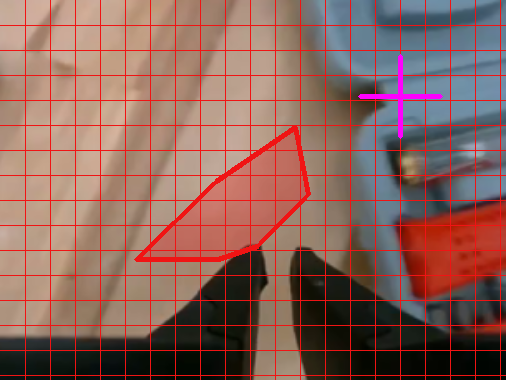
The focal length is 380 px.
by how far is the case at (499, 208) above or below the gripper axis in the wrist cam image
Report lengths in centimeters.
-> Up 1.1 centimetres.
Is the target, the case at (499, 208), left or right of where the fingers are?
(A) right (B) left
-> A
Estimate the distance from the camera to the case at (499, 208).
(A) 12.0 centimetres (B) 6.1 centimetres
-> A
